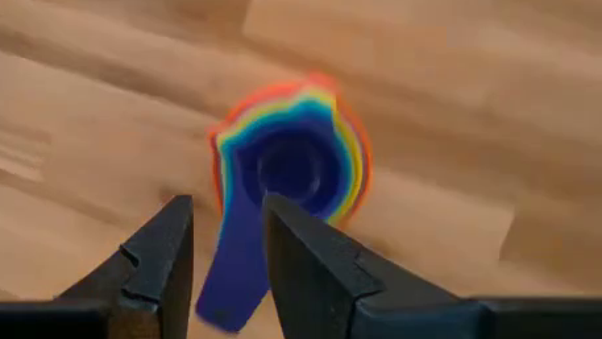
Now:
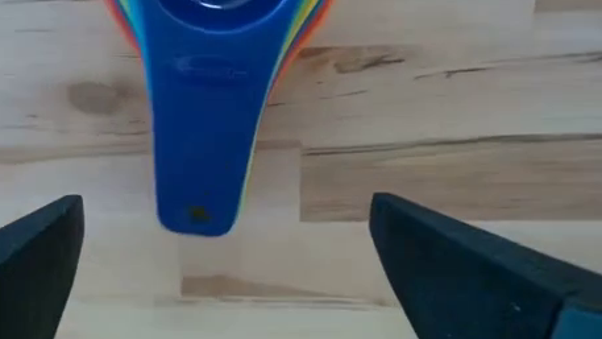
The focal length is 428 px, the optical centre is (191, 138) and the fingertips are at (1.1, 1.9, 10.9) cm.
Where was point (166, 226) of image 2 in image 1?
[200, 314]
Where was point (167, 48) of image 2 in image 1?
[240, 218]
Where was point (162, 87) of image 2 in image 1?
[229, 238]
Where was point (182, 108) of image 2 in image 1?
[235, 254]
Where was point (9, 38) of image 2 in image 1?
[135, 143]
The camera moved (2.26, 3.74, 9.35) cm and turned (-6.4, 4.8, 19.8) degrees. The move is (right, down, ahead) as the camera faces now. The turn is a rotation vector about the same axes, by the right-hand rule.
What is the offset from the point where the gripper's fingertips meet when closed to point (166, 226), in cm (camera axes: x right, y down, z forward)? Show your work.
In image 1: (200, 314)
Lens distortion: small
With the camera's turn undone = (200, 314) rotated by (6.4, -4.8, -19.8) degrees = (214, 254)
Shift in x = 214 − 166 = 48 px
Pixels from centre = 214 − 191 = 23 px
Depth = (focal length × move right − pixels from centre × move ahead) ÷ shift = (428 × 2.26 − 23 × 9.35) ÷ 48 = (967.28 − 215.05) ÷ 48 = 752.23 ÷ 48 = 15.7 cm
Right of the camera = (x − centre x) × depth ÷ focal length = (166 − 191) × 15.7 ÷ 428 = -0.9 cm
Down from the camera = (y − centre y) × depth ÷ focal length = (226 − 138) × 15.7 ÷ 428 = 3.2 cm
Offset = (right, down, depth) − fingertips = (-0.9, 3.2, 15.7) − (1.1, 1.9, 10.9) = (-2.0, 1.3, 4.8) cm
Would the fingertips close on that exact spot? no
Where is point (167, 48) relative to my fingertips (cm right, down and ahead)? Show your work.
In image 1: (240, 218)
Lens distortion: small
With the camera's turn undone = (240, 218) rotated by (6.4, -4.8, -19.8) degrees = (220, 155)
Shift in y = 155 − 48 = 107 px
Pixels from centre = 155 − 138 = 17 px
Depth = (focal length × move down − pixels from centre × move ahead) ÷ shift = (428 × 3.74 − 17 × 9.35) ÷ 107 = (1600.72 − 158.95) ÷ 107 = 1441.77 ÷ 107 = 13.5 cm
Right of the camera = (x − centre x) × depth ÷ focal length = (167 − 191) × 13.5 ÷ 428 = -0.8 cm
Down from the camera = (y − centre y) × depth ÷ focal length = (48 − 138) × 13.5 ÷ 428 = -2.8 cm
Offset = (right, down, depth) − fingertips = (-0.8, -2.8, 13.5) − (1.1, 1.9, 10.9) = (-1.9, -4.7, 2.6) cm
Would the fingertips close on that exact spot? no
